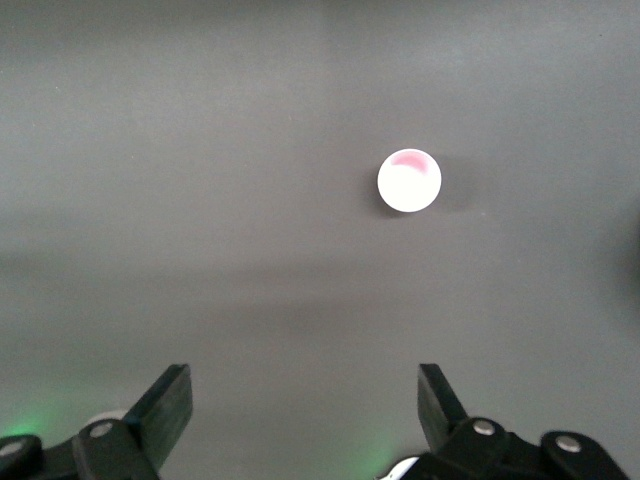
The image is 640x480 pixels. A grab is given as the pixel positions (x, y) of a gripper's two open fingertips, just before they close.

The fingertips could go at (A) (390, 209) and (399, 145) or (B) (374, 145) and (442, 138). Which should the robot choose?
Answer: A

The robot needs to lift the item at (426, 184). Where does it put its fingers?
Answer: [[377, 192], [442, 188]]

